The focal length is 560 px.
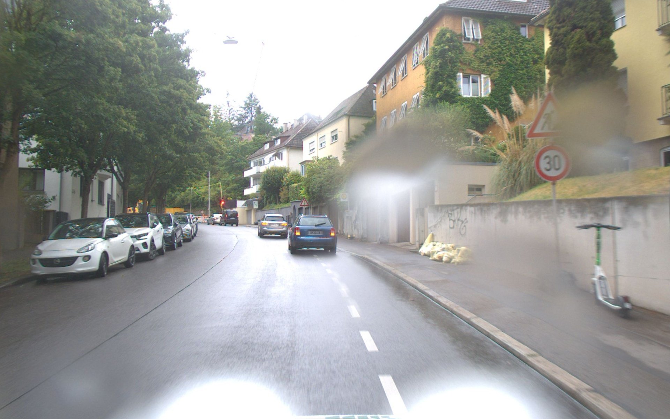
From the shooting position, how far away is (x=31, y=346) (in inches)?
257

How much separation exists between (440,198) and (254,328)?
14697mm

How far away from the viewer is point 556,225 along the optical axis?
10.5 meters

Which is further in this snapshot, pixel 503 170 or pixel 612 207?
pixel 503 170

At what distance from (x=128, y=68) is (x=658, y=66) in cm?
1710

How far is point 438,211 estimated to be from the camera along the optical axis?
18.7 meters

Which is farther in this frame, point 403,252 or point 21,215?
point 21,215

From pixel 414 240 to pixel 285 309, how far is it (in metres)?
15.9

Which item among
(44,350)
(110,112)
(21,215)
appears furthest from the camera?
(21,215)

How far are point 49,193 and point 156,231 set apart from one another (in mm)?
13558

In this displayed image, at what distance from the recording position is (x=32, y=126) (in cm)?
1750

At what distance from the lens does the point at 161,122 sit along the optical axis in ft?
75.4

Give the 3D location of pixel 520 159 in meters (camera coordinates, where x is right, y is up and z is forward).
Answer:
(5.97, 1.46, 18.73)

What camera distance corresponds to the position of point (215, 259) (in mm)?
17842

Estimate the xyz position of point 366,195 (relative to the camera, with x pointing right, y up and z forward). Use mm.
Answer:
(1432, 578, 31245)

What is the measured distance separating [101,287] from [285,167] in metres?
56.5

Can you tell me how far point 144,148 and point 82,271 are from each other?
39.9ft

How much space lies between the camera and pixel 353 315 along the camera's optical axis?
26.8 feet

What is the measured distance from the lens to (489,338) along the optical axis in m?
6.95

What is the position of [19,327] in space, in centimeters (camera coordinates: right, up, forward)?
(-454, -163, 796)

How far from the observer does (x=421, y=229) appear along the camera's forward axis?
20.9 m

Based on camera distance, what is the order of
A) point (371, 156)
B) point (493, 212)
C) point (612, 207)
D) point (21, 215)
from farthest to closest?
point (371, 156), point (21, 215), point (493, 212), point (612, 207)

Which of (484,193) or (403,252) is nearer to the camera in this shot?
(403,252)
